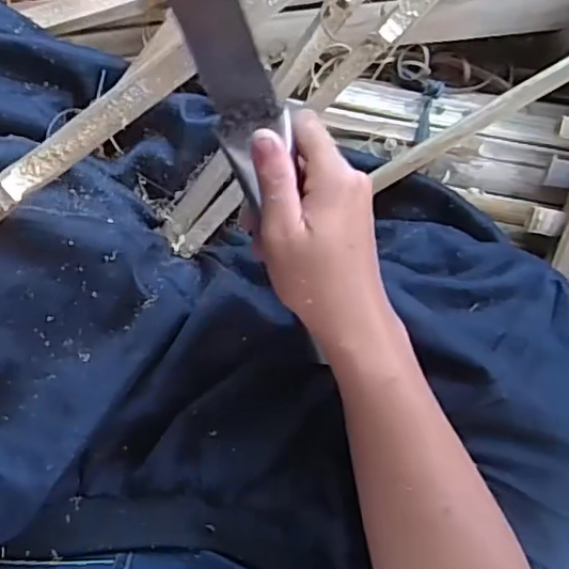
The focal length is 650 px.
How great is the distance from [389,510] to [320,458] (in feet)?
0.209

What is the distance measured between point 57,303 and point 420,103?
32.9 centimetres

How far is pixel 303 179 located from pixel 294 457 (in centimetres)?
19.5

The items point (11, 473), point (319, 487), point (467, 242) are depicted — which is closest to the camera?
point (11, 473)

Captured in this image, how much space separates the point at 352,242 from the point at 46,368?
0.213 m

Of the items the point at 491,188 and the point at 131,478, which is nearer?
the point at 131,478

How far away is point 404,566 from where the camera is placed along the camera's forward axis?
0.390 meters

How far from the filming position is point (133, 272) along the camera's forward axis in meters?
0.438

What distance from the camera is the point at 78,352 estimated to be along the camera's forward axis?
1.368ft

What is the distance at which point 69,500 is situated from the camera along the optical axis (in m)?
0.436

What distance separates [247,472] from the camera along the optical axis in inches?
17.70

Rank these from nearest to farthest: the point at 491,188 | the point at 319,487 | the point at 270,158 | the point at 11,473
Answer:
the point at 270,158
the point at 11,473
the point at 319,487
the point at 491,188

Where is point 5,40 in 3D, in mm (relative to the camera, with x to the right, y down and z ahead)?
(-198, -174, 444)

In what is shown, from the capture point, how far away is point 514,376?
416mm

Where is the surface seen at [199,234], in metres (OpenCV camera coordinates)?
(-0.071, -0.041, 0.526)

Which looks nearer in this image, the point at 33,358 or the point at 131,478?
the point at 33,358

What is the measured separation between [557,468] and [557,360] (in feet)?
0.224

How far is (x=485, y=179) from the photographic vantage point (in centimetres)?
55.3

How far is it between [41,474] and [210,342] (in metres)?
0.143

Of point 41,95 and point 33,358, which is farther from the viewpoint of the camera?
point 41,95

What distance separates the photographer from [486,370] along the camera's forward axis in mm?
414

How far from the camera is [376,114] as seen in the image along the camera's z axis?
536 mm

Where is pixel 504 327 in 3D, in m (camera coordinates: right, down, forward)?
(0.148, 0.029, 0.460)
